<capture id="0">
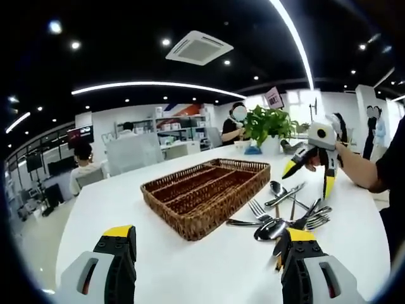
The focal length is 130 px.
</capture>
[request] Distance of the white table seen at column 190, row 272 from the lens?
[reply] 133 mm
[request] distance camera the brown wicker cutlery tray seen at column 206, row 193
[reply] 324 mm
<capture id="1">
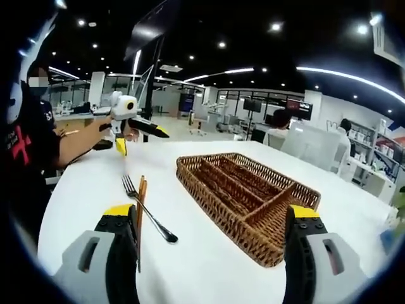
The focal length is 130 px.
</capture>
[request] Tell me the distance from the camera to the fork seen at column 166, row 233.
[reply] 179 mm
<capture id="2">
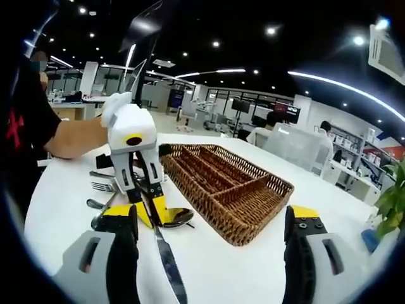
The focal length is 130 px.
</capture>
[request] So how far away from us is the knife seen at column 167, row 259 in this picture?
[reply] 127 mm
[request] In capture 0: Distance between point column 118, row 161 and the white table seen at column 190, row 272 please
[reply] 956 mm
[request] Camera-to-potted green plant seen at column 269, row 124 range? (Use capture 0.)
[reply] 684 mm
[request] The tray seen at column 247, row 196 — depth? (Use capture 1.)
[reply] 267 mm
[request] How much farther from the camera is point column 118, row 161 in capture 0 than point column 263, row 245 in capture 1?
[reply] 683 mm
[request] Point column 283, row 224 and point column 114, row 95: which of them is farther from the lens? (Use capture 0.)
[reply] point column 114, row 95
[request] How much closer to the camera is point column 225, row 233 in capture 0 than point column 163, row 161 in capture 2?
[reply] 152 mm
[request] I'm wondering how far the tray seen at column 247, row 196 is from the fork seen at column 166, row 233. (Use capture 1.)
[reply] 180 mm
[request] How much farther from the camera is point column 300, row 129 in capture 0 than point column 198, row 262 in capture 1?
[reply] 2889 mm
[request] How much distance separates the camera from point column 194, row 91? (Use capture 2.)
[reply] 5426 mm
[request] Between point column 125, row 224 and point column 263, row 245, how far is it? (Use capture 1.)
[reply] 171 mm
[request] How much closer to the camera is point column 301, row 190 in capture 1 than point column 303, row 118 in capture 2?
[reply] 3512 mm
